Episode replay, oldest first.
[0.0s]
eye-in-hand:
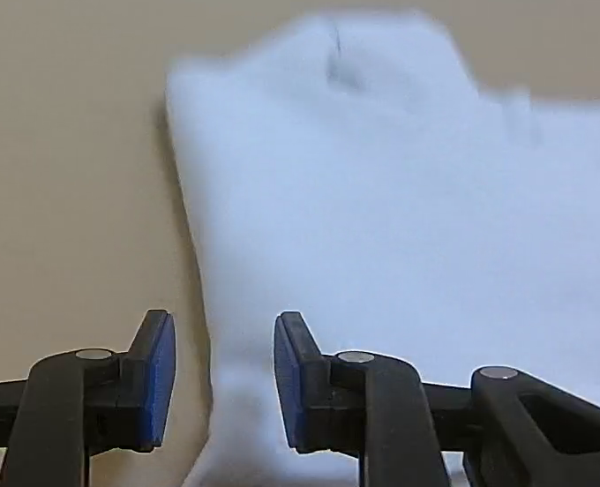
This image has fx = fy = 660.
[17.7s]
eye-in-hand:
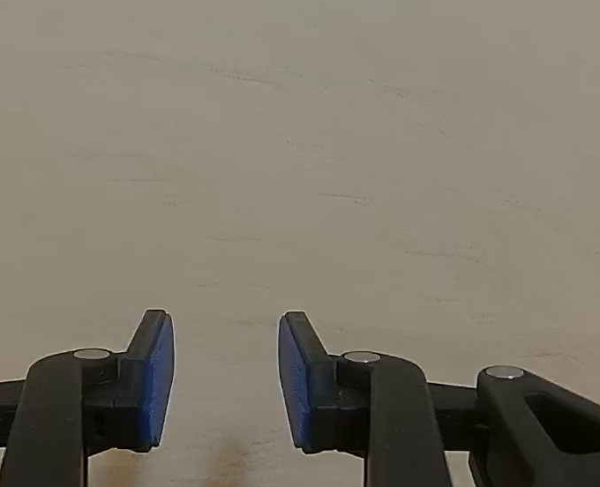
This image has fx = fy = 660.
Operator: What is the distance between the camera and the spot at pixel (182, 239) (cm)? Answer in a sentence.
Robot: Measured from the camera, the spot at pixel (182, 239) is 26.1 centimetres away.
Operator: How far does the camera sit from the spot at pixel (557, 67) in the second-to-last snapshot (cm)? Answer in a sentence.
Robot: Seen from the camera, the spot at pixel (557, 67) in the second-to-last snapshot lies at a depth of 38.5 centimetres.
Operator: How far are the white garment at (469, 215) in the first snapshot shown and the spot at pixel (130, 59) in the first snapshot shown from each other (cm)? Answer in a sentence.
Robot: The distance separating the white garment at (469, 215) in the first snapshot shown and the spot at pixel (130, 59) in the first snapshot shown is roughly 16.4 centimetres.
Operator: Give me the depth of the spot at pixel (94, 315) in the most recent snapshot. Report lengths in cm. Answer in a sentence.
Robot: The depth of the spot at pixel (94, 315) in the most recent snapshot is 23.5 centimetres.
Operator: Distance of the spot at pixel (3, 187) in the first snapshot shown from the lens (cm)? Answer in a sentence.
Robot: The z-distance from the camera to the spot at pixel (3, 187) in the first snapshot shown is 22.3 centimetres.
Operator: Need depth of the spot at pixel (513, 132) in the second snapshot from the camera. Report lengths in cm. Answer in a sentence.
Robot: The spot at pixel (513, 132) in the second snapshot has a depth from the camera of 32.8 centimetres.
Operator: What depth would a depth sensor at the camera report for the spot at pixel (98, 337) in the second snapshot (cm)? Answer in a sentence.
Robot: The camera is separated from the spot at pixel (98, 337) in the second snapshot by 23.1 centimetres.
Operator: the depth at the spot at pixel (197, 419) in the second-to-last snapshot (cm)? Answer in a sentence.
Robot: Along the camera's viewing axis, the spot at pixel (197, 419) in the second-to-last snapshot is 19.7 centimetres out.
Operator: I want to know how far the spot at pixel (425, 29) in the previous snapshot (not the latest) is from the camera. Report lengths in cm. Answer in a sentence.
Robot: The photo places the spot at pixel (425, 29) in the previous snapshot (not the latest) at a depth of 30.2 centimetres.
